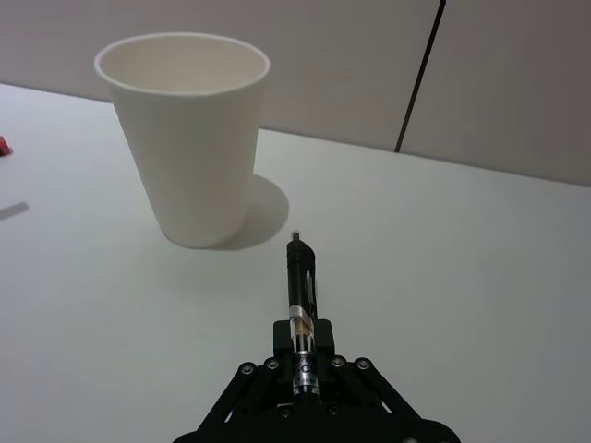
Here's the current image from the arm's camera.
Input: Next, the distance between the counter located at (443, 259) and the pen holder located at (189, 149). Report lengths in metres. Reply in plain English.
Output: The distance from the counter located at (443, 259) to the pen holder located at (189, 149) is 0.192 m.
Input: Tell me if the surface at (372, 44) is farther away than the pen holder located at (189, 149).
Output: Yes.
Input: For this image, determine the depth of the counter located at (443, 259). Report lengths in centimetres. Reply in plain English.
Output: Looking through the camera, the counter located at (443, 259) is about 26.4 cm away.
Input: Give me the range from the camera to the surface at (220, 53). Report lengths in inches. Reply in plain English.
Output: The distance from the camera to the surface at (220, 53) is 8.8 in.
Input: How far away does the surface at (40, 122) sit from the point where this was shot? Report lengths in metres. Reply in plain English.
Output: From the viewpoint of this photo, the surface at (40, 122) is 0.356 m away.
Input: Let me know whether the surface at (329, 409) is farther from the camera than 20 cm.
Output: No.
